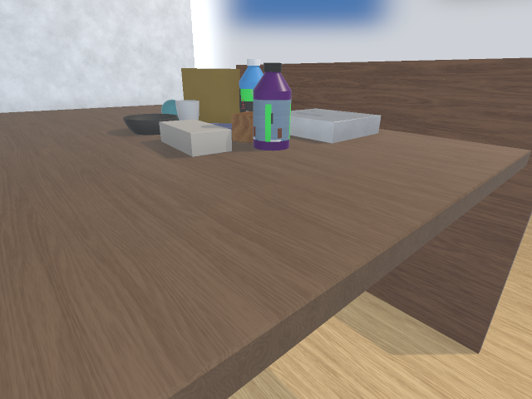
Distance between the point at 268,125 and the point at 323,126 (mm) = 136
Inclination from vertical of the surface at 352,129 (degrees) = 0
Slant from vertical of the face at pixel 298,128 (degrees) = 0
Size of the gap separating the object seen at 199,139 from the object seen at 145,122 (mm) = 59
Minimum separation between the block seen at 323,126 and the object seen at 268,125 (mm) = 76
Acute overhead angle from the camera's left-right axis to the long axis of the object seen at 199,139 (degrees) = 54
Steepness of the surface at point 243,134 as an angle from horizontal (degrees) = 90
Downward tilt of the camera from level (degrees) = 22
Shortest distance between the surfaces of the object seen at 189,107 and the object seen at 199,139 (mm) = 103
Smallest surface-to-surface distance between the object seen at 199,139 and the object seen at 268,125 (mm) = 45
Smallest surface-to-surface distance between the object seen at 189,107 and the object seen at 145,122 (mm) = 9
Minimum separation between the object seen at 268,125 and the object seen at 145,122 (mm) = 202
